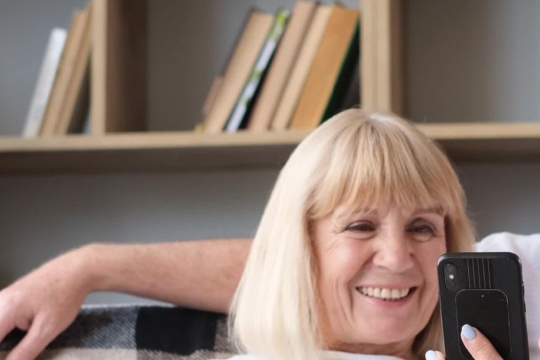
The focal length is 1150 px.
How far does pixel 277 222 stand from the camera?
148cm

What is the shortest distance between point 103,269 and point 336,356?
14.7 inches

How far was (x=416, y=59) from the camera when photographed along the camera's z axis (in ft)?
8.40

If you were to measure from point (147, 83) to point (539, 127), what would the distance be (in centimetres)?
91

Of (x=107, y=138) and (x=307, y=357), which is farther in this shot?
(x=107, y=138)

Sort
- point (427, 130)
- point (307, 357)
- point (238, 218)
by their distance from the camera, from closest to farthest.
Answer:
point (307, 357)
point (427, 130)
point (238, 218)

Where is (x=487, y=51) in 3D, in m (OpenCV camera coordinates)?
(0.48, -0.28, 2.54)

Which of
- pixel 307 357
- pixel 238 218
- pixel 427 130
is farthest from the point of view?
pixel 238 218

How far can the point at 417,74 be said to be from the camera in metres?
2.55

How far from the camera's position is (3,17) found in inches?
106

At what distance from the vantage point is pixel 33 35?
2.67 m

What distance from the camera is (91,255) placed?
5.31 ft

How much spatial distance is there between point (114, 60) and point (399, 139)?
3.50 ft

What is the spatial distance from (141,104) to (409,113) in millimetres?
595

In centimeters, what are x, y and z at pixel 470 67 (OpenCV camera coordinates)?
(44, -25, 254)

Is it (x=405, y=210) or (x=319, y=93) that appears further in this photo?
(x=319, y=93)

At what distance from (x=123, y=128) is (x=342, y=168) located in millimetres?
1092

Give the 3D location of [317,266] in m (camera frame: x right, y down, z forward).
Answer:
(0.06, 0.11, 1.46)

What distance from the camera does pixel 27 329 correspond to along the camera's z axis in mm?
1592

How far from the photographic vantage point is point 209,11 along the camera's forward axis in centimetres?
262

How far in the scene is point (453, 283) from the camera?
1153 mm

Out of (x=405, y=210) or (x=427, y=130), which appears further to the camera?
(x=427, y=130)

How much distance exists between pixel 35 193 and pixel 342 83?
78cm
